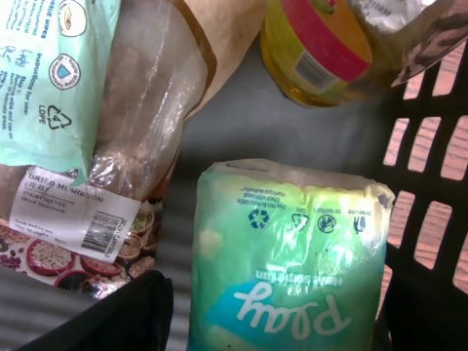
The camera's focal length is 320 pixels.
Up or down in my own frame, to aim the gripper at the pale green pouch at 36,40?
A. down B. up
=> B.
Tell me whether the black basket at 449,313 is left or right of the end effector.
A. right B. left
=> A.
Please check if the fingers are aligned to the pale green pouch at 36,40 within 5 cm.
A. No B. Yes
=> A.
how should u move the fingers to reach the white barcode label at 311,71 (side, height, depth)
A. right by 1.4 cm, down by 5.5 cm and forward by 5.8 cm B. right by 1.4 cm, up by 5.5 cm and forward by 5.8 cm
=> B.
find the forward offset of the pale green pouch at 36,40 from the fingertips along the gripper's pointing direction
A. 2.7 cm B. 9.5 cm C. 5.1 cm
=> C.
